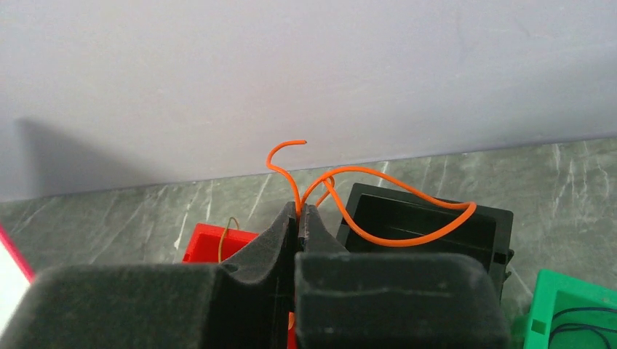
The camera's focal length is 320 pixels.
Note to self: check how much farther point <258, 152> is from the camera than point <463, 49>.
Point <258, 152> is farther by 15 cm.

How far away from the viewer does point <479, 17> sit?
I'd say 20 cm.

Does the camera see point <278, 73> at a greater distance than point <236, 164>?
Nope

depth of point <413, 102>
Roughly 28 cm.

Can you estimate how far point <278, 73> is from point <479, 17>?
They're about 15 cm apart.

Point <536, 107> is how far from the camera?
Looks like 27 cm.

